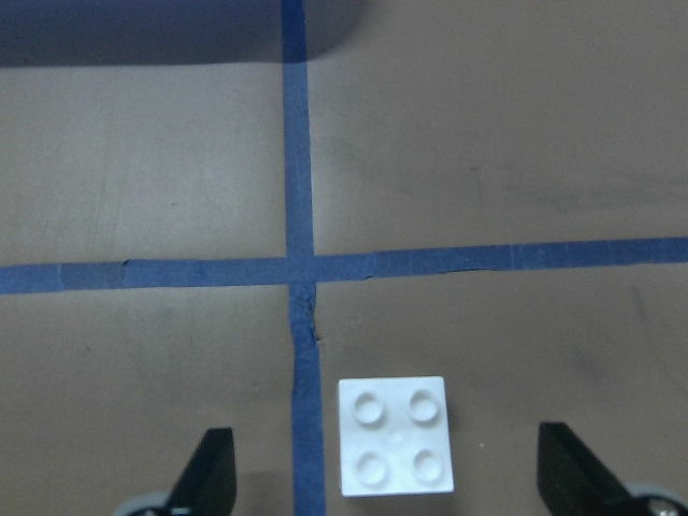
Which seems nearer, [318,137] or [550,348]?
[550,348]

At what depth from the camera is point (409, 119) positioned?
20.0 centimetres

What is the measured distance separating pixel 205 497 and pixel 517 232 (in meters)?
0.136

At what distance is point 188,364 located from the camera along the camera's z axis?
16.9 cm

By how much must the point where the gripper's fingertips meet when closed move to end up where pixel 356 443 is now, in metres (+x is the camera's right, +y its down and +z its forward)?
(-0.009, -0.001, -0.008)

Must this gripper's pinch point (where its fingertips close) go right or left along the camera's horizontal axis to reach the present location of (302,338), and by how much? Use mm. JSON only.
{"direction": "left", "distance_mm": 27}

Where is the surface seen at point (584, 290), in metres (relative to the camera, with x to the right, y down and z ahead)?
(0.086, 0.012, 0.180)

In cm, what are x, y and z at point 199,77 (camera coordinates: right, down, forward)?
(-6.0, -7.3, 20.4)

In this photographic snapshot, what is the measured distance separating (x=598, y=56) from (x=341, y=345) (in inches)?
6.47

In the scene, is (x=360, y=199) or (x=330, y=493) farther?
(x=360, y=199)

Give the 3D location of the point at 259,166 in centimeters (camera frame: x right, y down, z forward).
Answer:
(-3.3, -3.5, 19.3)

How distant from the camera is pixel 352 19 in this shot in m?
0.215

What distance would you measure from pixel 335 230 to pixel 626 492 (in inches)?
4.63

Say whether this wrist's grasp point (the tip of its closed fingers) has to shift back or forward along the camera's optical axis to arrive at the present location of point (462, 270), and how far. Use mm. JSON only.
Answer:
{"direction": "forward", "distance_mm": 21}

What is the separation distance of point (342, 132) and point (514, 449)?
0.428 ft

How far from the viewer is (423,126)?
0.655 ft

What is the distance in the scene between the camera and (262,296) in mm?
177

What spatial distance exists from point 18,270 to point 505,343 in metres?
0.174

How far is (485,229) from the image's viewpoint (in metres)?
0.187

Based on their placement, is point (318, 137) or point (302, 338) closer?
point (302, 338)

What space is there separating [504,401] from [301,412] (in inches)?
2.68

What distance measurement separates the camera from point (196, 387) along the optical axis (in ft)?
0.548

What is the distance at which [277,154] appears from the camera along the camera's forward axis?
0.637 feet

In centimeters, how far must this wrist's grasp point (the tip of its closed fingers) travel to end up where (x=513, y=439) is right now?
4.3

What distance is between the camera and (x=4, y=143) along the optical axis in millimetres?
193
